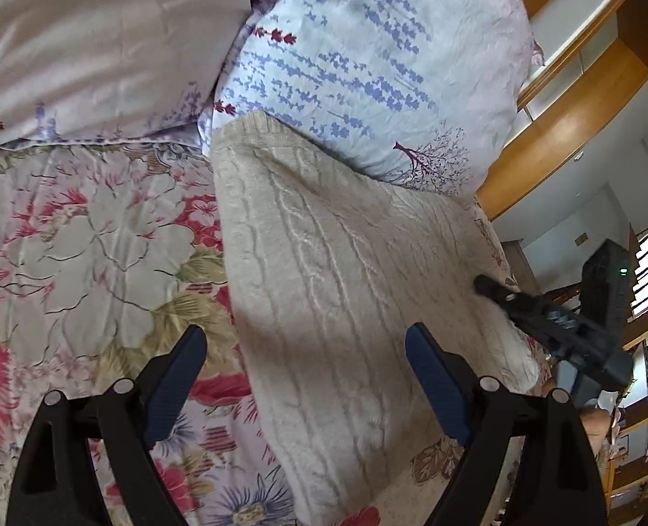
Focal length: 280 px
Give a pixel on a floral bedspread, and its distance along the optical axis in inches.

x=79, y=240, 4 inches

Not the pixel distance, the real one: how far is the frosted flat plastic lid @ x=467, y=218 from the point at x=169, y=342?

Frosted flat plastic lid not found.

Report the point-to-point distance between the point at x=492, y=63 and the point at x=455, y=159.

5 inches.

